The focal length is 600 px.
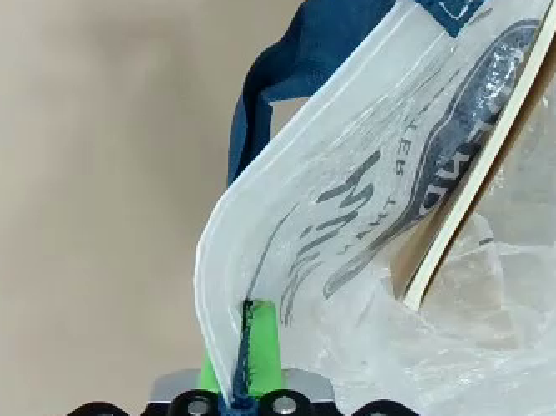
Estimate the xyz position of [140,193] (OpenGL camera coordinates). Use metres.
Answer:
(-0.084, 0.008, -0.364)

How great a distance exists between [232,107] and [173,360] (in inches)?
6.82

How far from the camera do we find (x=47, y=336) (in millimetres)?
380

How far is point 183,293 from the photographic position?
0.385 meters

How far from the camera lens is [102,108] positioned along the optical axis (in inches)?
13.71

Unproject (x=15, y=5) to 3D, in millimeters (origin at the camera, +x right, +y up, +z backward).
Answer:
(-157, 120, -324)

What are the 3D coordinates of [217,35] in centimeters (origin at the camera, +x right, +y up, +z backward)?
(-3.6, 10.2, -34.7)

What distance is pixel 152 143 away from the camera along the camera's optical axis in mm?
358

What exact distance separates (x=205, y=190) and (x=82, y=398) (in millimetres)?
174

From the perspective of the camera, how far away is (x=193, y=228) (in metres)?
0.374

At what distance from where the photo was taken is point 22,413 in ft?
1.290

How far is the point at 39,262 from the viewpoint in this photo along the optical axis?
36.6cm

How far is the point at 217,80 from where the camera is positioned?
35.4cm

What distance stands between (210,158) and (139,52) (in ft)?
0.255

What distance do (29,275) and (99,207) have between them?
0.068 m

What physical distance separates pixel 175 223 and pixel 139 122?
6.7 cm

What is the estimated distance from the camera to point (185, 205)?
0.370m

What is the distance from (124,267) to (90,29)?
15.0 centimetres
